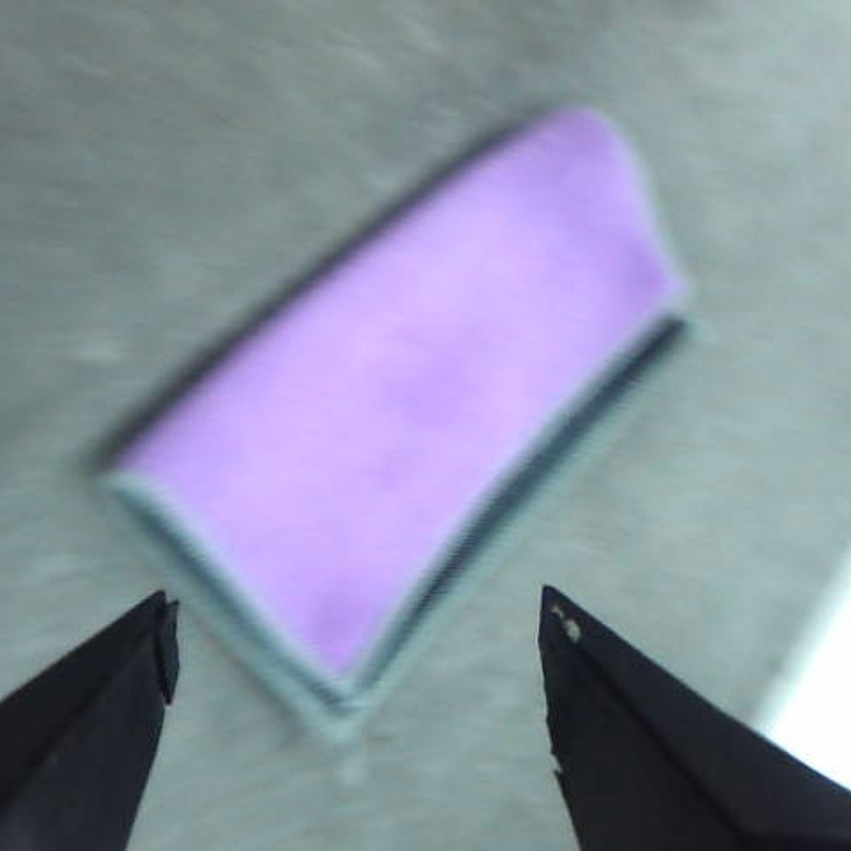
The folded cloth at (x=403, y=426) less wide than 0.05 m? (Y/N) N
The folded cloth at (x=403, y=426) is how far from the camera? Depth: 0.290 m.
